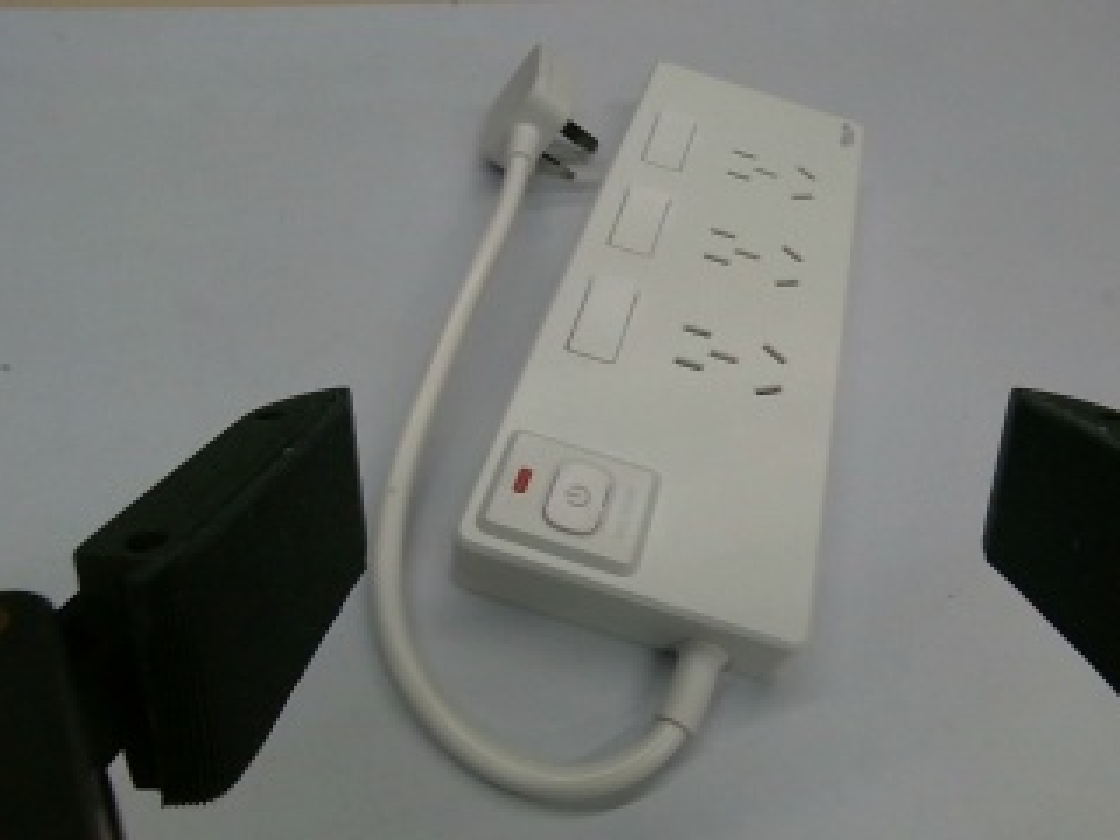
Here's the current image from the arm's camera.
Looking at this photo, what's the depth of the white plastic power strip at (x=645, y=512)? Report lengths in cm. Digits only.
18.6

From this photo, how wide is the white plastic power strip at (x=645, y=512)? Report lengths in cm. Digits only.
8.4

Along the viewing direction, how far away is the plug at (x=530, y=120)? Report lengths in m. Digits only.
0.256

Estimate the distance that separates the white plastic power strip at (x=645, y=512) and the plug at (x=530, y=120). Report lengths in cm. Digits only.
14.7

